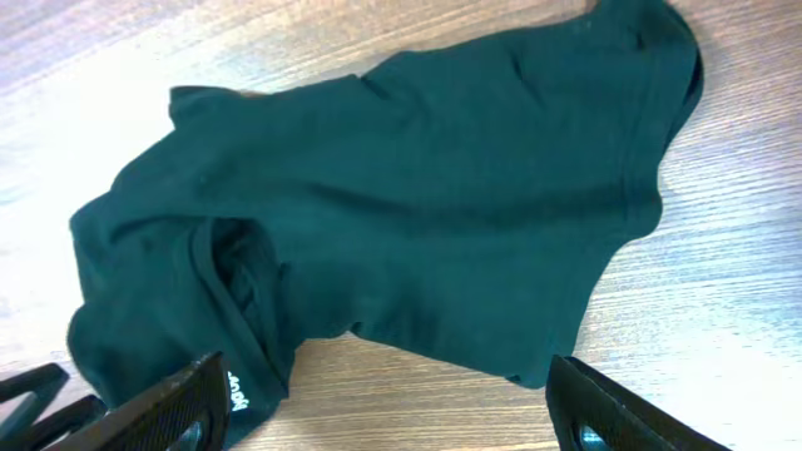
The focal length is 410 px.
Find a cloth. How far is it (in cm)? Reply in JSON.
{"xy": [405, 204], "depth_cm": 25.7}
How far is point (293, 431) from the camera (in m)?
0.31
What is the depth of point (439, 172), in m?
0.26
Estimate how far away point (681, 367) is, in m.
0.25
